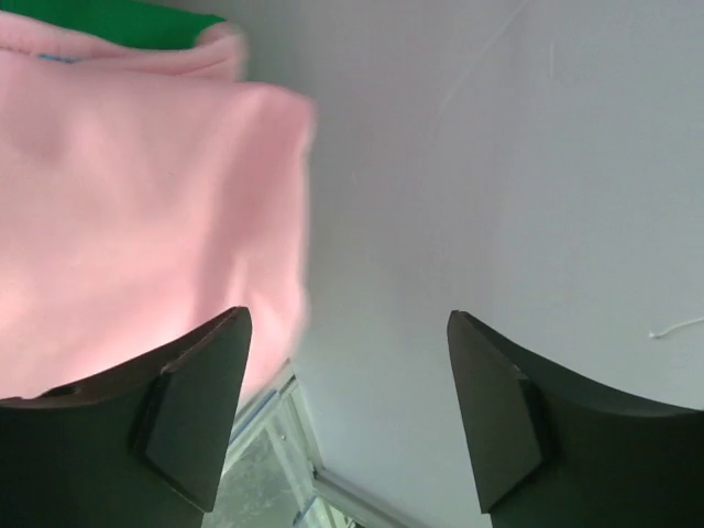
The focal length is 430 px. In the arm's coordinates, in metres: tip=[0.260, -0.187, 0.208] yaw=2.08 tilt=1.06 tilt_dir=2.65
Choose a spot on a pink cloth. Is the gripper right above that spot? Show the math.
Pink cloth: at (152, 198)
Spot straight below the gripper: (141, 247)
Gap right in the image ≈ 0.008 m
Gap up in the image ≈ 0.023 m
Image right, in the arm's axes = (cos(yaw), sin(yaw)) = (cos(2.08), sin(2.08)) = (-0.487, 0.873)
Image up, in the arm's axes = (-sin(yaw), cos(yaw)) = (-0.873, -0.487)
Move = gap right * image right + gap up * image up = 0.008 * (-0.487, 0.873) + 0.023 * (-0.873, -0.487) = (-0.024, -0.004) m
New position = tip + move = (0.260, -0.187) + (-0.024, -0.004) = (0.236, -0.191) m
Distance to move = sqrt((-0.024)^2 + (-0.004)^2) = 0.024 m
Lined up (within 0.02 m)? 0.024 >= 0.02, so no
